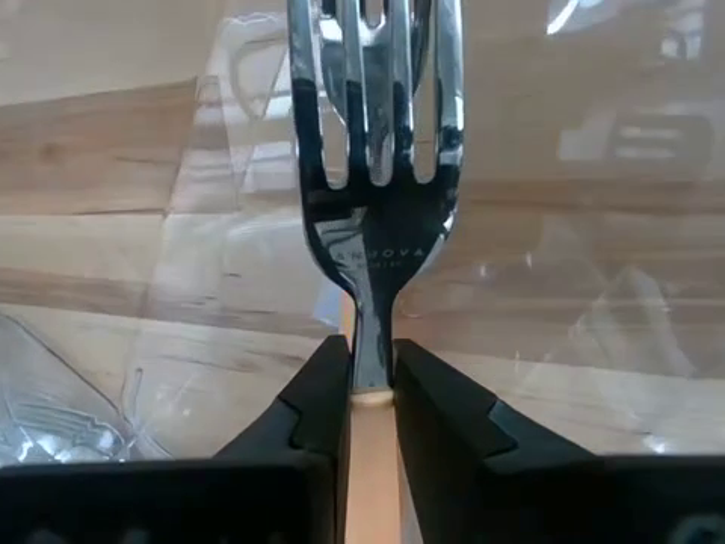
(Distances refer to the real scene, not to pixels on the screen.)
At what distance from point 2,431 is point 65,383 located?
0.081m

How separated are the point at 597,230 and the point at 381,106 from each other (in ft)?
0.223

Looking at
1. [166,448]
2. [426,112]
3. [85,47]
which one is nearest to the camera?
[426,112]

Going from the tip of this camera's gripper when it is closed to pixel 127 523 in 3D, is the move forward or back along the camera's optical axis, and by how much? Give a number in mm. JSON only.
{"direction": "back", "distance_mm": 75}

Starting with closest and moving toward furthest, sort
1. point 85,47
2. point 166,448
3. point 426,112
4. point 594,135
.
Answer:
point 426,112
point 594,135
point 85,47
point 166,448

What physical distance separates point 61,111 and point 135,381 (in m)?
0.115

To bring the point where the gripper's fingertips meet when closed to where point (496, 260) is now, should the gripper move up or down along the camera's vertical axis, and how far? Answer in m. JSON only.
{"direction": "up", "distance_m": 0.022}

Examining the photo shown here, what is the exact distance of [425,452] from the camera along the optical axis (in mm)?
82

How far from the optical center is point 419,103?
9.8 cm

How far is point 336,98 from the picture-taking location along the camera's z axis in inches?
3.73

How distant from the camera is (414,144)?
98 mm

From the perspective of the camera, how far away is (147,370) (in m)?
0.206

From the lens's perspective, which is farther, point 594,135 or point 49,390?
point 49,390

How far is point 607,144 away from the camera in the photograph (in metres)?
0.120

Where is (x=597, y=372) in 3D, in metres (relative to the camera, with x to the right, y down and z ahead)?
(0.066, 0.028, 0.140)

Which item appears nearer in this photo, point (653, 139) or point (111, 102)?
point (653, 139)

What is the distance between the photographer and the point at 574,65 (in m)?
0.116

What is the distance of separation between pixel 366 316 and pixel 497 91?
6.6 cm

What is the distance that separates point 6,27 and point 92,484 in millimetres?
202

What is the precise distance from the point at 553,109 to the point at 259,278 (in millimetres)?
104

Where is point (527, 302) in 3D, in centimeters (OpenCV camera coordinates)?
(4.6, 0.9, 14.0)

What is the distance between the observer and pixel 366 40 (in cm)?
9.2

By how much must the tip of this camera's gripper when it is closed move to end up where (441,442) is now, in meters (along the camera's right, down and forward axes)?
(0.007, 0.007, -0.036)

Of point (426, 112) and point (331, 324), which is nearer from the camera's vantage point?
point (426, 112)

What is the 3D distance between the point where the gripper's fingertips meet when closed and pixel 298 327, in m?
0.066

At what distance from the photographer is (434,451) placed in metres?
0.078

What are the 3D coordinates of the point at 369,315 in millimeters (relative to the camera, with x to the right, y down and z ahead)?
(1, 9, 106)
